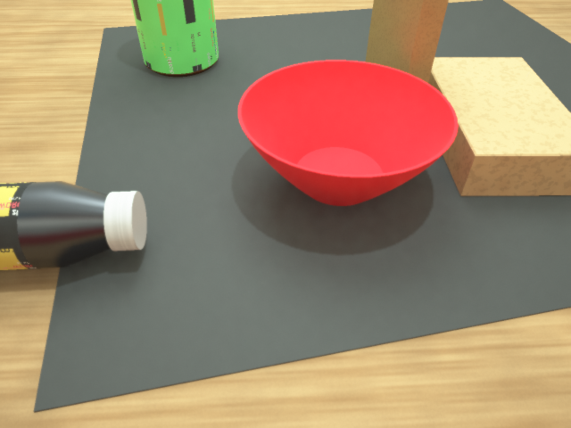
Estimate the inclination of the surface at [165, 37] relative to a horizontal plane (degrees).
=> 90°
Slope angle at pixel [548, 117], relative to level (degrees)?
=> 0°
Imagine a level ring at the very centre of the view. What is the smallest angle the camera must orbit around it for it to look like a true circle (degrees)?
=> 46°
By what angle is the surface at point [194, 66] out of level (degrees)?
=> 90°
